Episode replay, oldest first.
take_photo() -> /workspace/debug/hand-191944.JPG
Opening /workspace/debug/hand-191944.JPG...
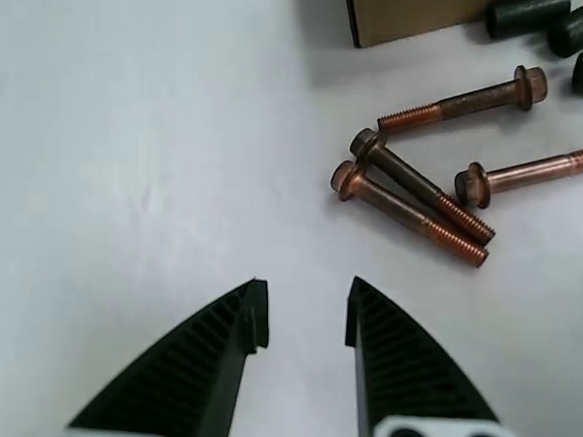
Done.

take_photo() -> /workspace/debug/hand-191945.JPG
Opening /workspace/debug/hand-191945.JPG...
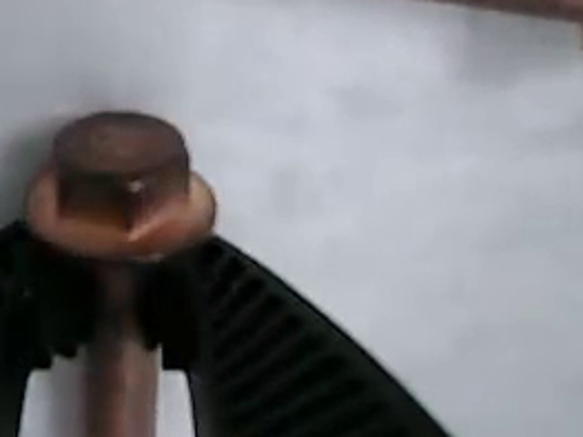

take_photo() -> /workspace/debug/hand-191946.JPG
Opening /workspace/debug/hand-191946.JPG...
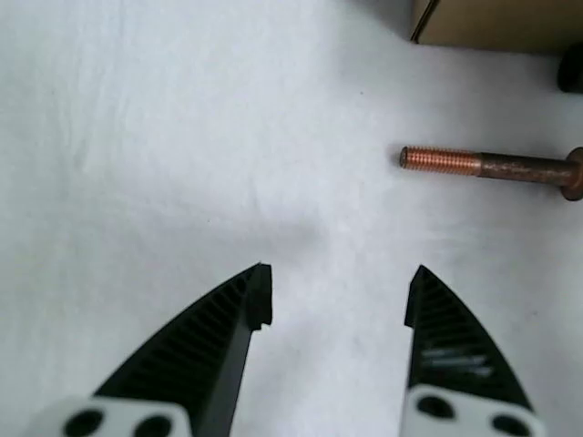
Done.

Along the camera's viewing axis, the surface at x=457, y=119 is 17.3 centimetres out.
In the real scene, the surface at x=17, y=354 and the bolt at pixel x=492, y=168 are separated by 19.8 centimetres, point to point.
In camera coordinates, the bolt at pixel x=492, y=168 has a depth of 15.7 centimetres.
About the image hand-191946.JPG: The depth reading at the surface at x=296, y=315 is 16.2 centimetres.
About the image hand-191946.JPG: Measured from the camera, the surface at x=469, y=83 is 17.5 centimetres away.
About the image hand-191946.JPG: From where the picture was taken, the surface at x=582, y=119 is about 17.2 centimetres away.
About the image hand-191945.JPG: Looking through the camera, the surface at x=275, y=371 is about 9.9 centimetres away.
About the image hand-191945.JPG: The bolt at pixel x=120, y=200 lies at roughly 10.0 centimetres from the camera.
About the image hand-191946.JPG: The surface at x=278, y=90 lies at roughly 17.5 centimetres from the camera.
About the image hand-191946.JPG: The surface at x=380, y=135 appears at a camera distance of 17.2 centimetres.
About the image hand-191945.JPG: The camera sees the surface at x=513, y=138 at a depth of 11.9 centimetres.
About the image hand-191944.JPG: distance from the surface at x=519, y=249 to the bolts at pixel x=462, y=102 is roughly 7.1 centimetres
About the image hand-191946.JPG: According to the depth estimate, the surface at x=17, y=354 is 16.1 centimetres from the camera.
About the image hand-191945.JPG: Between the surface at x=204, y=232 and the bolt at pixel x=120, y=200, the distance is 1.1 centimetres.
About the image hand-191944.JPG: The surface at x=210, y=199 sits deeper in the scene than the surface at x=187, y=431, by 16.0 centimetres.
